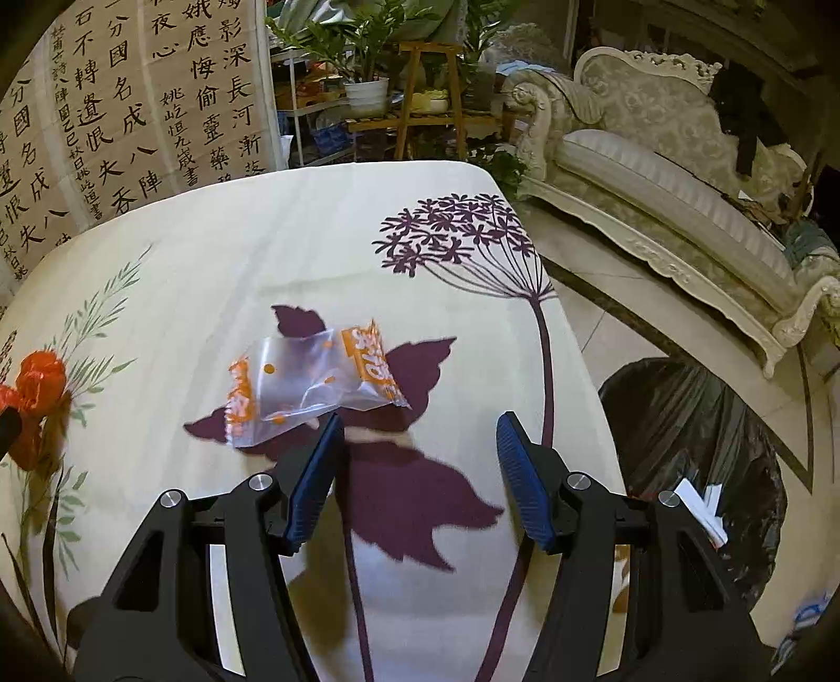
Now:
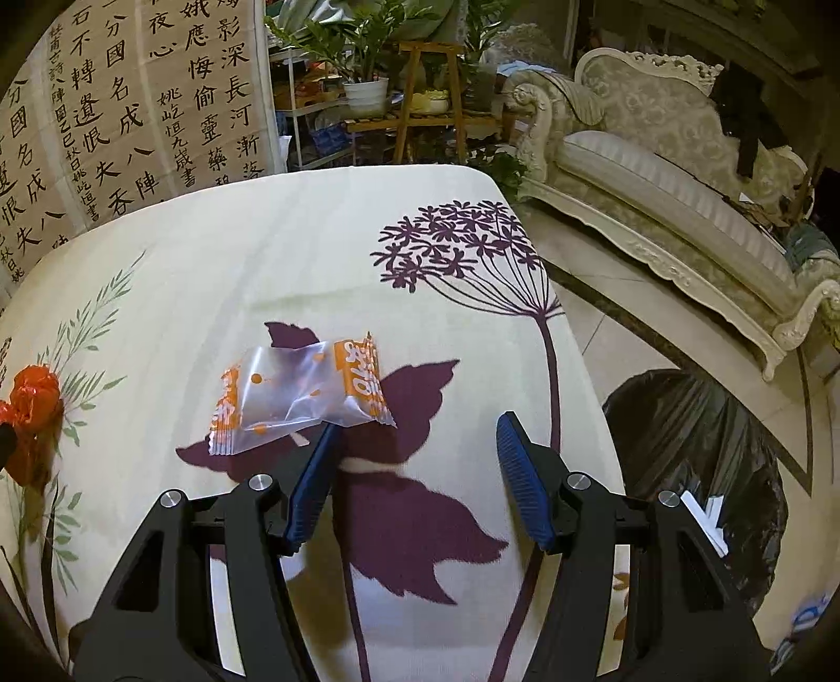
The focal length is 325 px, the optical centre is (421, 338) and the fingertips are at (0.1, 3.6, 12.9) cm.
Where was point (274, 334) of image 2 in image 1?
[280, 316]
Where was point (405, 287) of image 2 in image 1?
[405, 272]
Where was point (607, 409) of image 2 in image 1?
[602, 395]
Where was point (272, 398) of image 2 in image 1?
[285, 387]
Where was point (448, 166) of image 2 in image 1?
[446, 162]
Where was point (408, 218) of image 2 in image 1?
[408, 210]
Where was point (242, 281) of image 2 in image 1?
[243, 280]
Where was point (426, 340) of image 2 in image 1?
[425, 321]
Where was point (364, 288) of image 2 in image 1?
[365, 273]
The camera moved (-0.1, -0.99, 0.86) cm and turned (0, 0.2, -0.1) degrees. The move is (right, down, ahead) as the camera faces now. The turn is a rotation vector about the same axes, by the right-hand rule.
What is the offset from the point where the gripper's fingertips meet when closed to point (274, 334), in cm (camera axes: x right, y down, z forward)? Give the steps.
Same point in image 1: (280, 316)
Lens distortion: too large to triangulate
Estimated depth ≈ 15.4 cm
Right of the camera ≈ -7.5 cm
Down from the camera ≈ -0.2 cm
Offset = (right, down, depth) − fingertips = (-7.5, -0.2, 15.4) − (0.1, 3.6, 12.9) = (-7.6, -3.8, 2.5) cm
Between the fingers? no
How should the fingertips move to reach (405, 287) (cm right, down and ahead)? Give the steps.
Same point in image 1: (405, 272)
Lens distortion: too large to triangulate
Estimated depth ≈ 17.4 cm
Right of the camera = (x − centre x) × depth / focal length = (405 − 421) × 17.4 / 325 = -0.9 cm
Down from the camera = (y − centre y) × depth / focal length = (287 − 338) × 17.4 / 325 = -2.7 cm
Offset = (right, down, depth) − fingertips = (-0.9, -2.7, 17.4) − (0.1, 3.6, 12.9) = (-1.0, -6.3, 4.5) cm
Between the fingers? no
